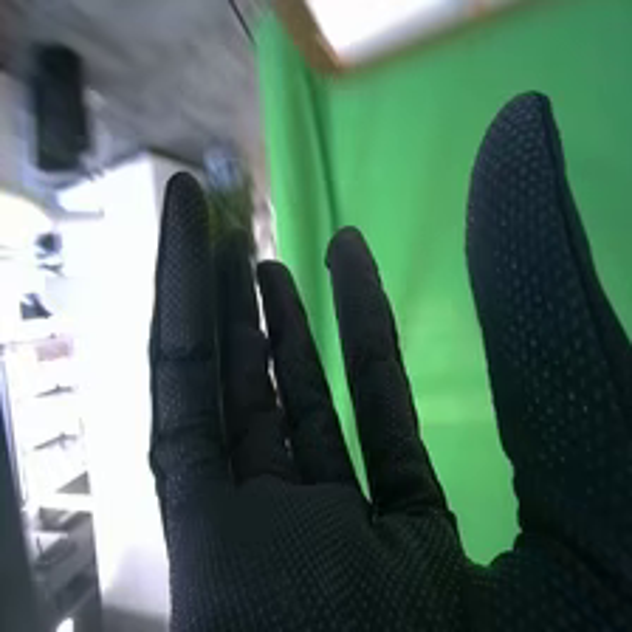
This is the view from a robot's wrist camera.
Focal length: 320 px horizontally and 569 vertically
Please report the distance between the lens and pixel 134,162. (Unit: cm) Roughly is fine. 268 cm.
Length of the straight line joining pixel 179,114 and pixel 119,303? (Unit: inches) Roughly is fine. 49 in.
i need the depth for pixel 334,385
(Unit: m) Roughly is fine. 1.37 m.
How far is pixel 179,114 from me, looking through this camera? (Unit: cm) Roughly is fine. 212 cm.
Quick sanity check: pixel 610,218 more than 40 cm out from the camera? Yes.
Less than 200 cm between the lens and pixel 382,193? Yes.
